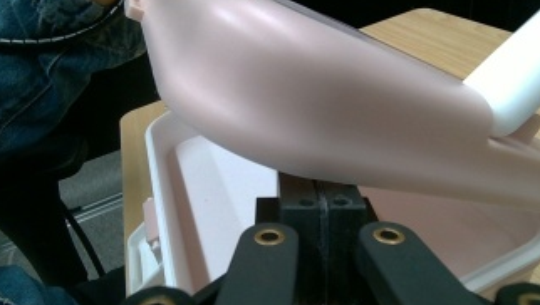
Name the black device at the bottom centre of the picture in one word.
Gripper
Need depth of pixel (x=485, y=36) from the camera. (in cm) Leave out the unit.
54.8
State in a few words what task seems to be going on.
Opening or closing a container
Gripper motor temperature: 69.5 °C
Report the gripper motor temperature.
69.5 °C
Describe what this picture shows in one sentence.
A black robot gripper is at the edge of a tilted, shiny pale pink cover above a shallow white and pink container on a wooden table.
